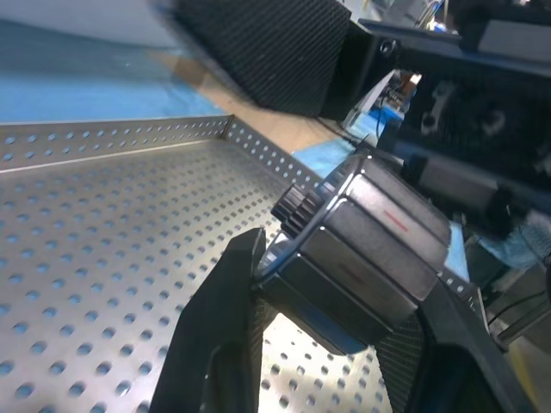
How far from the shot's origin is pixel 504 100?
0.09 metres

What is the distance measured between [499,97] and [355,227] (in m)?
0.06

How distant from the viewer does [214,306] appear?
0.06 meters

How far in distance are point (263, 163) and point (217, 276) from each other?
16.08 inches

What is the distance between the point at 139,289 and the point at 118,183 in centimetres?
11.8

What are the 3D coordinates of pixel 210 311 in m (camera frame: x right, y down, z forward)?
(-0.012, 0.019, 0.063)

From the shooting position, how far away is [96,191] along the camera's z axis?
10.92 inches

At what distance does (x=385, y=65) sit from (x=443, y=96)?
0.065 feet

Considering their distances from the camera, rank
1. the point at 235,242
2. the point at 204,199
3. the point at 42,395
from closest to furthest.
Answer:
the point at 235,242 < the point at 42,395 < the point at 204,199

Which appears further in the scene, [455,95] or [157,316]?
[157,316]

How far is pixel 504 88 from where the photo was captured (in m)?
0.09

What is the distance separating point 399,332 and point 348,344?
0.01 metres

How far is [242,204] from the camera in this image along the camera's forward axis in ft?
1.22

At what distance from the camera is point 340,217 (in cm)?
6.3

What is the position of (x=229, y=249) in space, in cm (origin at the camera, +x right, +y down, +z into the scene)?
(-1.1, 1.0, 8.1)

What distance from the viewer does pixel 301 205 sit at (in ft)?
0.23

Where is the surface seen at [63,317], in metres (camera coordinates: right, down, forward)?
(-0.118, 0.060, 0.185)

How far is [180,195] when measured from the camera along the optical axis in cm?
32.9

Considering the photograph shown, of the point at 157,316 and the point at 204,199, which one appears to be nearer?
the point at 157,316

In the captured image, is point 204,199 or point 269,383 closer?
point 269,383

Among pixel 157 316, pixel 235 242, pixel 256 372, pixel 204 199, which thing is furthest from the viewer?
pixel 204 199

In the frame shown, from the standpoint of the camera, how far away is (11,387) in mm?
151

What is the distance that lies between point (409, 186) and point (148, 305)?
0.631 feet
